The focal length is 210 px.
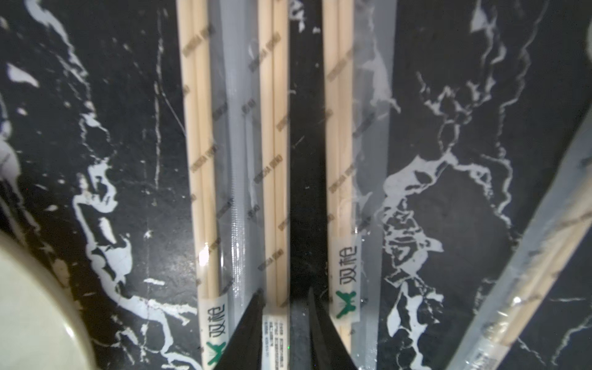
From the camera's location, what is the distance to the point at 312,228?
90 millimetres

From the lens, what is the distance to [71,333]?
0.087 metres

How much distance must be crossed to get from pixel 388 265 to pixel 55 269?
6.27 inches

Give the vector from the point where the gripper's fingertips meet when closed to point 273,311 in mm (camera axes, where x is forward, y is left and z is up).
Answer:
(1, 7, -3)

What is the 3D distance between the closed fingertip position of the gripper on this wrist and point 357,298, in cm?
3.3

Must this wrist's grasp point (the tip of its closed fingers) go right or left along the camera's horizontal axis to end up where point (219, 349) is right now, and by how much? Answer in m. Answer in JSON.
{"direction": "left", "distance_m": 0.034}

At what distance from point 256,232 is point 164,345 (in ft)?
0.269

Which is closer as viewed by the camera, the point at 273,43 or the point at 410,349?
the point at 273,43

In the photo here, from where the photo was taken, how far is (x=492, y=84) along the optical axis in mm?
75

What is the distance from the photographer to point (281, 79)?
7.5 centimetres

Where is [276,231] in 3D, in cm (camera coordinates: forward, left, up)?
(8.8, 0.5, -1.7)

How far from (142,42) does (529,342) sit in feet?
0.688

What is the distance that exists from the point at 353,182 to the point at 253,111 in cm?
4.7

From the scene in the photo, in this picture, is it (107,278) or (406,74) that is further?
(107,278)

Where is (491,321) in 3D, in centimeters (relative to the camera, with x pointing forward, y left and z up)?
(9.8, -9.7, -5.9)

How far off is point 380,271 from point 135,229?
112 mm

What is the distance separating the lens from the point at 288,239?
90 millimetres

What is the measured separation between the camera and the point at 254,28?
2.84 inches

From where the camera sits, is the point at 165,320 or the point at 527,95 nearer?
the point at 527,95

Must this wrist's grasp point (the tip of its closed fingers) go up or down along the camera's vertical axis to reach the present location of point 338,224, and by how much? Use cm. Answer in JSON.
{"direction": "up", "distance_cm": 3.6}

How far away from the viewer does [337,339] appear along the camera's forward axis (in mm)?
69

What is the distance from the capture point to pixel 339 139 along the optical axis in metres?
0.080

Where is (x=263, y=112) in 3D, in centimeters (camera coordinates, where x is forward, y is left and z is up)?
(7.9, 0.9, 2.7)

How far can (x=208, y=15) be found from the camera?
0.072m

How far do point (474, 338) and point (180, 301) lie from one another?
146 mm
